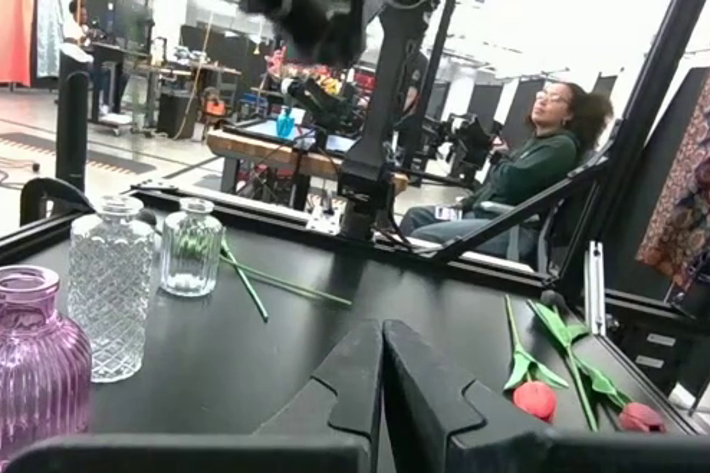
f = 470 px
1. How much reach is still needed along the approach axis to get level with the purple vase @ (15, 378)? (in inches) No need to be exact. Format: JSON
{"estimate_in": 3}
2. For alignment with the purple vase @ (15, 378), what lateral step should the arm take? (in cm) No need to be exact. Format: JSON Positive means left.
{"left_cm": 16}
